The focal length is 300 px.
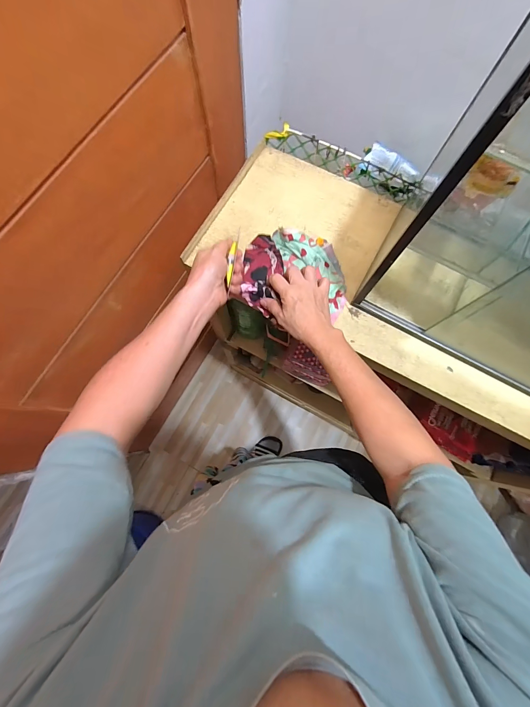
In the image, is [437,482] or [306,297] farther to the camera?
[306,297]

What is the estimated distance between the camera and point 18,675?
0.154m

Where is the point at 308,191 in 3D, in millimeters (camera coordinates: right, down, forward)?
(80, -298, 556)

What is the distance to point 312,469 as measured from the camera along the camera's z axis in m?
0.427

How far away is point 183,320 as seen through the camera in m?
0.364

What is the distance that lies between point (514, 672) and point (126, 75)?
0.683 meters

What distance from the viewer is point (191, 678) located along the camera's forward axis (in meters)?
0.165

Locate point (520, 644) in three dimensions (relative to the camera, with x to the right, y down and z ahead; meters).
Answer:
(0.148, 0.168, 0.175)

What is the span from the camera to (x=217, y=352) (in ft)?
4.460

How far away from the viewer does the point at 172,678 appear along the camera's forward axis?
0.165 m

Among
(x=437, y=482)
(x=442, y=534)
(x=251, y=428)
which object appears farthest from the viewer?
(x=251, y=428)

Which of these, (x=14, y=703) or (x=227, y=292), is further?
(x=227, y=292)

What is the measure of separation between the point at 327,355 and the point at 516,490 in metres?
1.229

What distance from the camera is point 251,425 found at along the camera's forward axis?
51.14 inches

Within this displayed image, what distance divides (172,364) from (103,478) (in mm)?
143

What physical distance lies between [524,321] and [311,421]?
917 mm

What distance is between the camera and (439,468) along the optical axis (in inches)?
12.44

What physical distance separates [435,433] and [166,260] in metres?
0.761

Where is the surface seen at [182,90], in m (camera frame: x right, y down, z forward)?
(-0.138, -0.439, 0.504)

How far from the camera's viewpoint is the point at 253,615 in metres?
0.199

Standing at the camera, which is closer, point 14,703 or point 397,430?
point 14,703

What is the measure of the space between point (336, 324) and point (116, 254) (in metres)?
0.422

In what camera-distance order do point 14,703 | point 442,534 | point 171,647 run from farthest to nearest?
point 442,534 > point 171,647 > point 14,703
